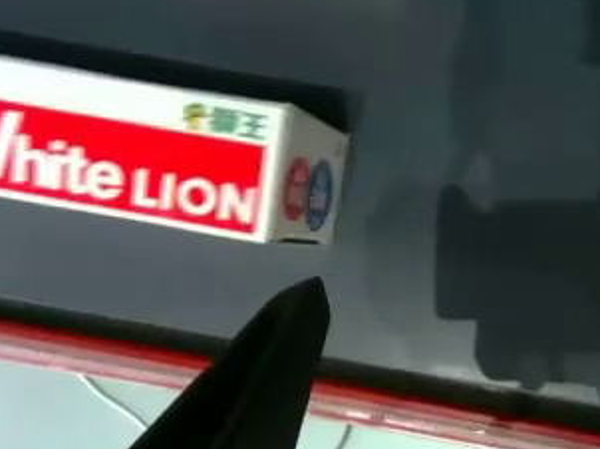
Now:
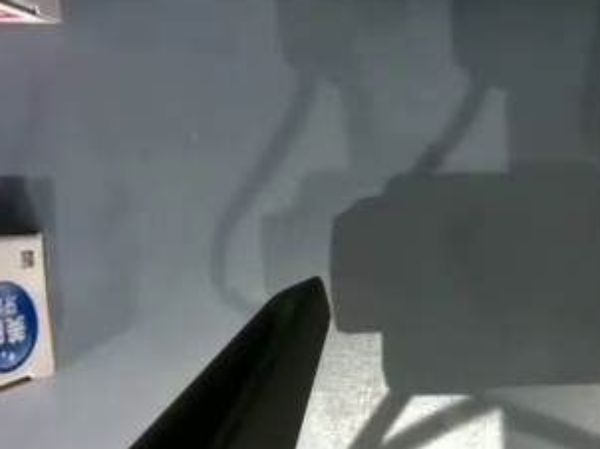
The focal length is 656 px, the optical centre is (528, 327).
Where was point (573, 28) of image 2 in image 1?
out of view
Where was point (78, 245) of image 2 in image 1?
[370, 149]
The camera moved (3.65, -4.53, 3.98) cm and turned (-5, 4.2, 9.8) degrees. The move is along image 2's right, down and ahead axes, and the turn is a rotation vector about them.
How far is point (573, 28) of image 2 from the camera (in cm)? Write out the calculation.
Match in image 1: out of view, so can't triangulate
Depth ~ 16.6 cm
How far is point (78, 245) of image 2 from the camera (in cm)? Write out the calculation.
Match in image 1: (370, 149)
Lens distortion: small
Without the rotation = (370, 149) rotated by (5, -4.2, -9.8) degrees = (279, 117)
Parallax in x = 279 - 78 = 201 px
Pixels from centre = 279 - 528 = -249 px
Depth = (focal length * move right - pixels from centre * move ahead) / parallax = (656 * 3.65 - (-249) * 3.98) / 201 = (2394.4 - (-991.02)) / 201 = 3385.42 / 201 = 16.8 cm
